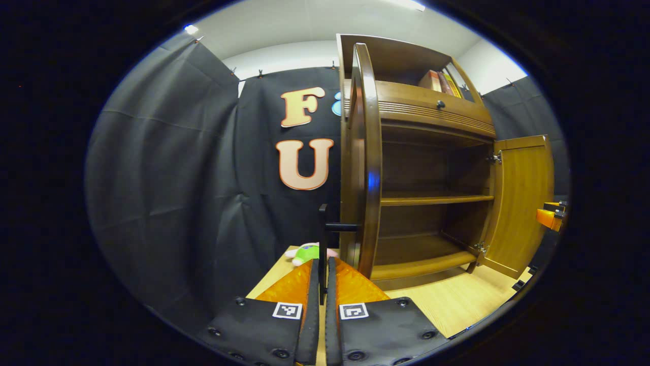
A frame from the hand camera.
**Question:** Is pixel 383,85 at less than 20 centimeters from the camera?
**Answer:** no

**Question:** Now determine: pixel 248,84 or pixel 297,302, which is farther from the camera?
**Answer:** pixel 248,84

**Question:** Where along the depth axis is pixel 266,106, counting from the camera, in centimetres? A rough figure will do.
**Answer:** 91 centimeters

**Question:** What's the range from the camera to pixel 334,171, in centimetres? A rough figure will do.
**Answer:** 91 centimeters

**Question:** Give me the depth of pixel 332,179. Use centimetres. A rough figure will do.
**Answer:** 92 centimeters

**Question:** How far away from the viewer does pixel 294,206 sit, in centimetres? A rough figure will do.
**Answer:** 95 centimeters

